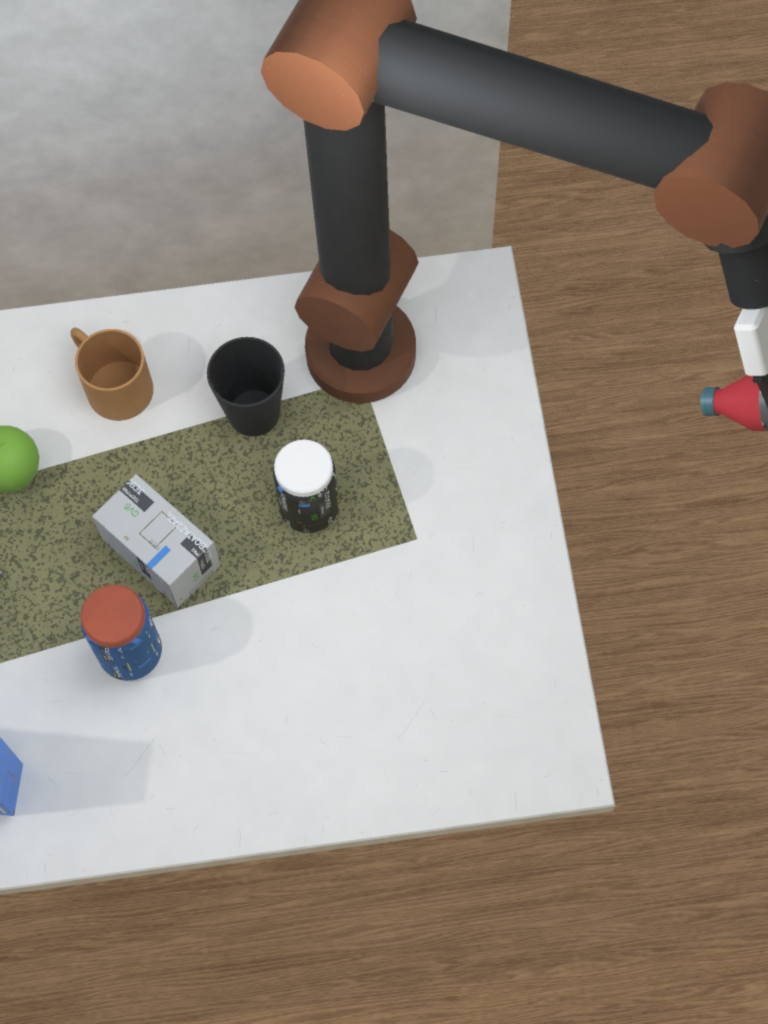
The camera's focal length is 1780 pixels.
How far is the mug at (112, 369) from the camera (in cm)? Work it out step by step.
Real size ≈ 11.1 cm
Opposite edges: (100, 330), (127, 419)
Apparent size = √((127 − 100)² + (419 − 330)²) = 93 px
Depth = focal length × real size ÷ apparent size = 1780 × 11.1 ÷ 93 = 212.5 cm
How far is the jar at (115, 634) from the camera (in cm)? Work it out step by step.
Real size ≈ 7.2 cm
Opposite edges: (91, 647), (151, 617)
Apparent size = √((151 − 91)² + (647 − 617)²) = 67 px
Depth = focal length × real size ÷ apparent size = 1780 × 7.2 ÷ 67 = 191.3 cm
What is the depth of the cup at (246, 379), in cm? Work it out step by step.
Real size ≈ 12.1 cm
Opposite edges: (246, 337), (246, 435)
Apparent size = 435 − 337 = 98 px
Depth = focal length × real size ÷ apparent size = 1780 × 12.1 ÷ 98 = 219.8 cm
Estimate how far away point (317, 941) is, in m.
2.747
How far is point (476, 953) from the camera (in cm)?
273.7
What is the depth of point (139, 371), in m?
2.061
